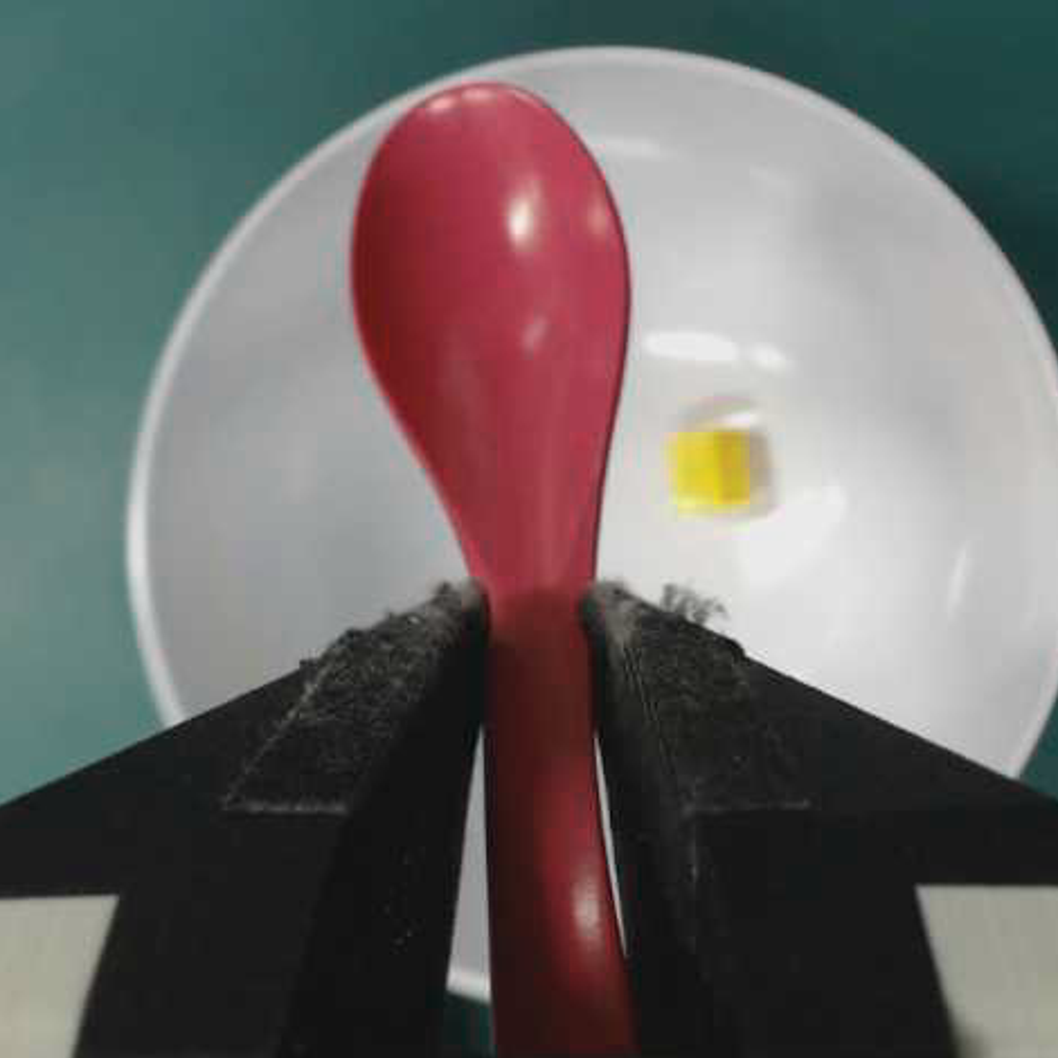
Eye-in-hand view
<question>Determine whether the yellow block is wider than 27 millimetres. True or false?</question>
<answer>False</answer>
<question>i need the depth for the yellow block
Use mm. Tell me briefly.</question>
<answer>Maybe 278 millimetres.</answer>
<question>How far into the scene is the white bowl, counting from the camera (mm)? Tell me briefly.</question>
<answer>Approximately 261 millimetres.</answer>
